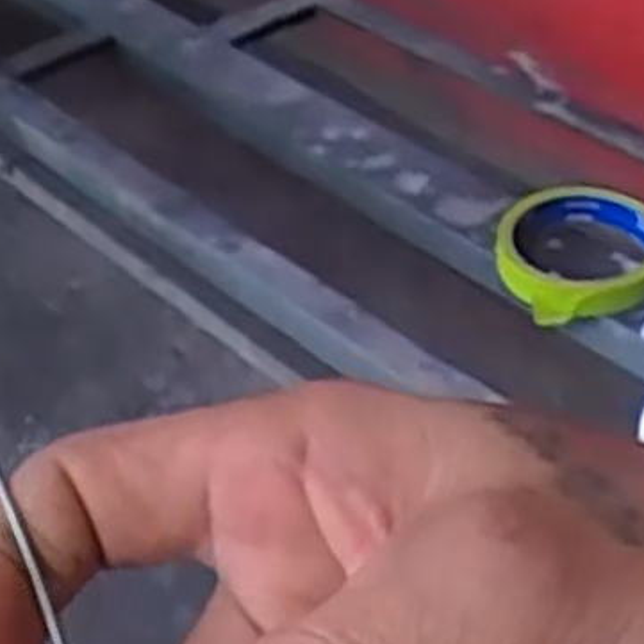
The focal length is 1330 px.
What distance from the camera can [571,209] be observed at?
745 millimetres

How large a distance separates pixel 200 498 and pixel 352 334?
0.466 metres

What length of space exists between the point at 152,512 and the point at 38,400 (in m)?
1.007

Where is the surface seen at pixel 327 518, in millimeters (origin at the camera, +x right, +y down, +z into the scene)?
(1, 31, 214)

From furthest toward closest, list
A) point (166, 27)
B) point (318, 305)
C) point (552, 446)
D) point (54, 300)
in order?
1. point (54, 300)
2. point (166, 27)
3. point (318, 305)
4. point (552, 446)

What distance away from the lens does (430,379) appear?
66.7 centimetres

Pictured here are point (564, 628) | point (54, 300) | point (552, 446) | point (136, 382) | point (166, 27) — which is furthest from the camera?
point (54, 300)

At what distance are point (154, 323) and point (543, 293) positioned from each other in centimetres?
61.6

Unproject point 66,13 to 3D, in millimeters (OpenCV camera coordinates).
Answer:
(-193, -234, 1015)

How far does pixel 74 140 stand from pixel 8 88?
0.286ft

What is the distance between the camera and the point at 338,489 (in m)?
0.214

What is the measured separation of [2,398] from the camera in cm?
118.5

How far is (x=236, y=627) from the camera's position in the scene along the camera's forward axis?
222 mm

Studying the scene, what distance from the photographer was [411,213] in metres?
0.779

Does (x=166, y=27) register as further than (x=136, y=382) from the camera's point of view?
No

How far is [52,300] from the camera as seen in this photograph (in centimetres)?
139.0

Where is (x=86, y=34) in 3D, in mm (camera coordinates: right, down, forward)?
(-176, -215, 1005)

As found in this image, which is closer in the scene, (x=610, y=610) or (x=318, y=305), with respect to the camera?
(x=610, y=610)

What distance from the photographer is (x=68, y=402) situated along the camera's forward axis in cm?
120.3

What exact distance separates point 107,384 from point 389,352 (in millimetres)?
597

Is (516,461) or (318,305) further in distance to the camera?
(318,305)

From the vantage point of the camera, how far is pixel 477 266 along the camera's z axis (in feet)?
2.476
